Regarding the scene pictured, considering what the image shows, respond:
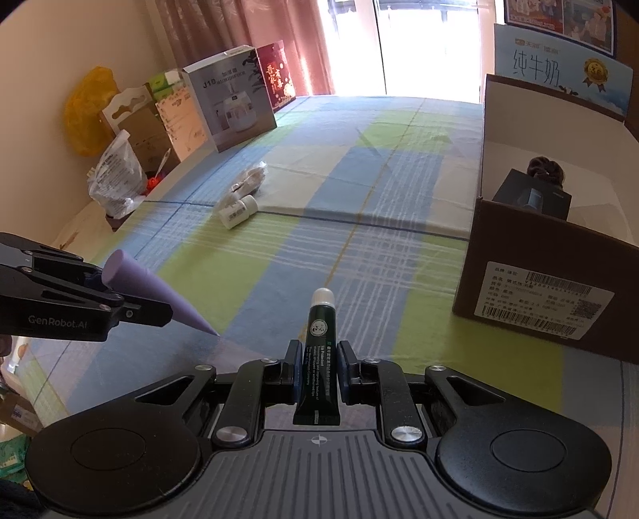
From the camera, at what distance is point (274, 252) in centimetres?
31.8

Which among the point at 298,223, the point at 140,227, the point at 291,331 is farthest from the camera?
the point at 140,227

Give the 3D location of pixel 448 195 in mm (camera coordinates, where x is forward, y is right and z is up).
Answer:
(326, 156, 98)

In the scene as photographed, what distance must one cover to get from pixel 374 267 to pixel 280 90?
552 mm

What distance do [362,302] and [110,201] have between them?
114.8 centimetres

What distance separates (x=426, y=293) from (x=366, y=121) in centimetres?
39.1

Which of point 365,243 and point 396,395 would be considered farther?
point 365,243

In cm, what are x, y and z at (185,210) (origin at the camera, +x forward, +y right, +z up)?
(41.8, -20.0, 10.0)

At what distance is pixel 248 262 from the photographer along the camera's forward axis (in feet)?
1.037

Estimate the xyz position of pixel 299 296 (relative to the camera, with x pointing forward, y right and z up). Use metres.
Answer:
(0.274, -0.017, -0.017)

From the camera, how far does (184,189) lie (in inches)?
18.27

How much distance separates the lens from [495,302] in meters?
0.190

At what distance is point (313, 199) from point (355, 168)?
8.4cm

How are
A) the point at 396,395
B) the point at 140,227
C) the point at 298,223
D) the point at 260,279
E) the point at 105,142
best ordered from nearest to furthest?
the point at 396,395 < the point at 260,279 < the point at 298,223 < the point at 140,227 < the point at 105,142

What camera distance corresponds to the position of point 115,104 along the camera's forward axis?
1028mm

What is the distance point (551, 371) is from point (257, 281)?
0.919 feet

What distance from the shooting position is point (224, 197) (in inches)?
13.71

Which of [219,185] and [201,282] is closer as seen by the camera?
[201,282]

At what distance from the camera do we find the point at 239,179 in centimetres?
36.8

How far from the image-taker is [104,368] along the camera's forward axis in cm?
25.5

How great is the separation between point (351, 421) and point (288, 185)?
316 mm

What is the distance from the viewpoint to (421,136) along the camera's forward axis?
16.97 inches
